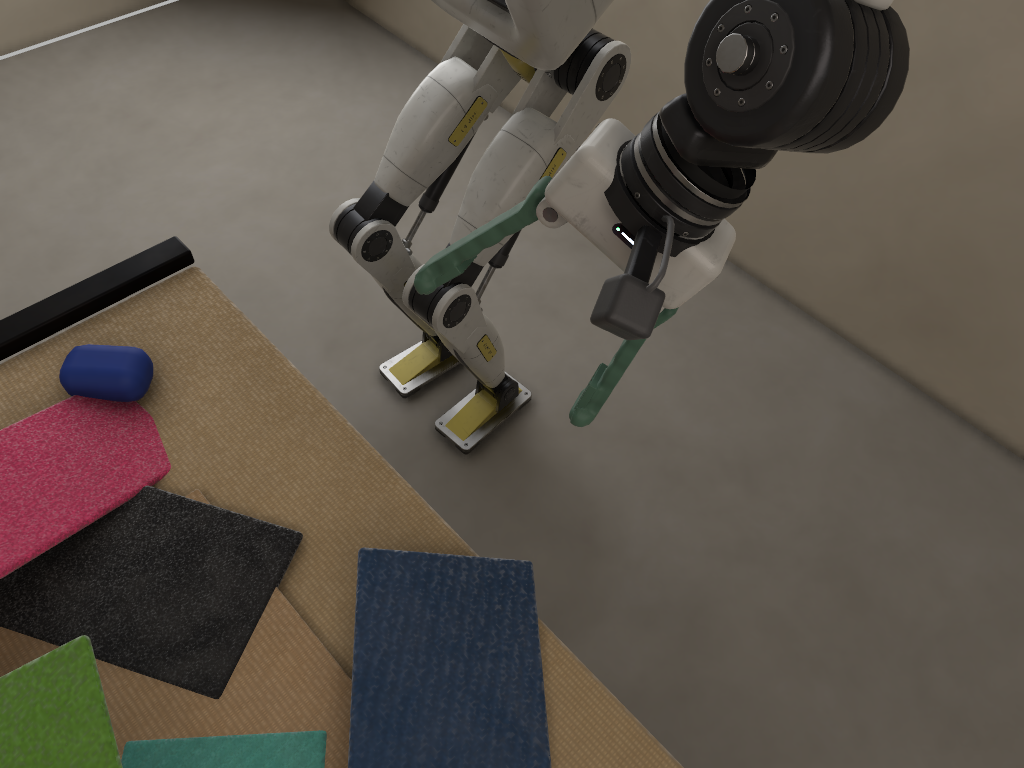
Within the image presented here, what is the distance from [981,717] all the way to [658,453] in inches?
30.63

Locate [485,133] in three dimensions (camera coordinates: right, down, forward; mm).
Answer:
(-83, -782, 2408)

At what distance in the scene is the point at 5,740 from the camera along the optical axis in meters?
0.56

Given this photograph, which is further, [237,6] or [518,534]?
[237,6]

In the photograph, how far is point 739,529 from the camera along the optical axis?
1640 millimetres

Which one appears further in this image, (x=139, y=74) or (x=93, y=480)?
(x=139, y=74)

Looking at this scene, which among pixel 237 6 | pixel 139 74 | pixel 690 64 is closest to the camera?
pixel 690 64

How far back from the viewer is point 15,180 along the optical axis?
2150 mm

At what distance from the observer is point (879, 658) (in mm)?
1493

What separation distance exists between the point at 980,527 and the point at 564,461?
0.92 meters

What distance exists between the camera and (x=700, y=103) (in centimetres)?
34.4

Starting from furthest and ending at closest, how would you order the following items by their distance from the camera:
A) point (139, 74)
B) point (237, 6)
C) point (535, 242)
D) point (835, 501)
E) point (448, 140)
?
point (237, 6)
point (139, 74)
point (535, 242)
point (835, 501)
point (448, 140)

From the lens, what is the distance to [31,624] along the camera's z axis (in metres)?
0.70

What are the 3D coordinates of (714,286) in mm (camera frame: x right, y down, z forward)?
(543, -262, 2068)

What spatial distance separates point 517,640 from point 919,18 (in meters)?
1.41

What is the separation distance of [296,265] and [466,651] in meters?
1.53

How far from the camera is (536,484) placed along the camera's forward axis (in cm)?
167.5

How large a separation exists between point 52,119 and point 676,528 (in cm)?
216.5

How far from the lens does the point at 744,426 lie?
1801 millimetres

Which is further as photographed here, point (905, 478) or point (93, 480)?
point (905, 478)

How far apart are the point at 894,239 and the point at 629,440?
0.74 metres

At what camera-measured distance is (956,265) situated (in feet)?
5.44

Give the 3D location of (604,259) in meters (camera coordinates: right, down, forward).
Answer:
(0.253, -0.340, 2.105)
